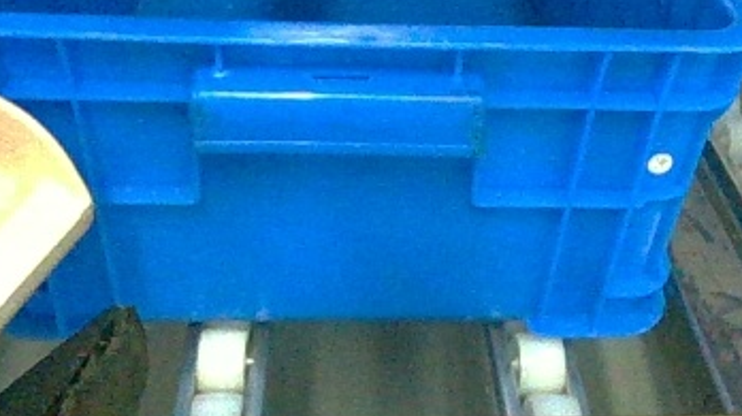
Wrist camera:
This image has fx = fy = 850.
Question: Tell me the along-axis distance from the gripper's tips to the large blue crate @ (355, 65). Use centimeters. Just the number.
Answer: 19.4

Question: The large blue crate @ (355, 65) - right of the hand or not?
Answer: No.

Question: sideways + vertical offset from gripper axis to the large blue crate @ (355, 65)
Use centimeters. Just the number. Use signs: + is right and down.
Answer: (-2.9, 5.4)

